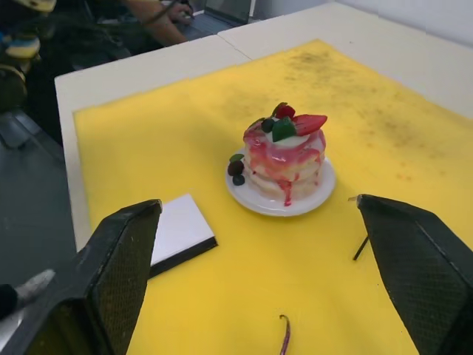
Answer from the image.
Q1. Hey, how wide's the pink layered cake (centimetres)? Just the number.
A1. 8

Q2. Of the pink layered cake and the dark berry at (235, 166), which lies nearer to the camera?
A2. pink layered cake

